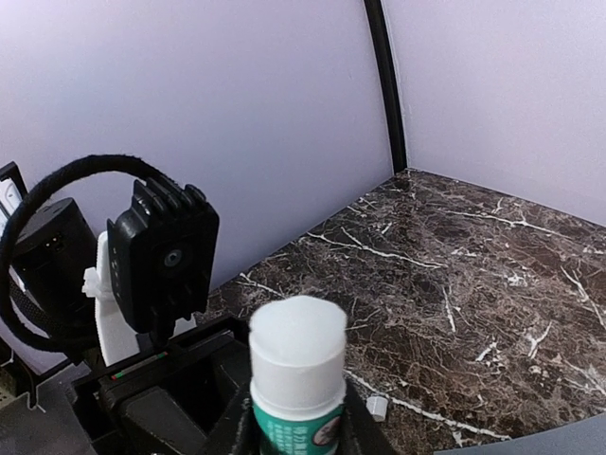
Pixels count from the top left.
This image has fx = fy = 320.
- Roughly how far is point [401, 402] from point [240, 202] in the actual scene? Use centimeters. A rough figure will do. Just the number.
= 45
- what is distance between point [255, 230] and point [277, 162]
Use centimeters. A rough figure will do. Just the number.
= 15
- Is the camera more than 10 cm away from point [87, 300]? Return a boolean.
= true
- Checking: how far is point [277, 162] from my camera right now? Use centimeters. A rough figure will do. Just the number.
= 64
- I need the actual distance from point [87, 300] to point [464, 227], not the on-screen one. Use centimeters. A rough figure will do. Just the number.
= 59
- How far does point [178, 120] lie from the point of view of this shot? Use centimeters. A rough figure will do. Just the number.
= 50
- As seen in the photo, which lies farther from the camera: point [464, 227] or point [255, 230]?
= point [255, 230]
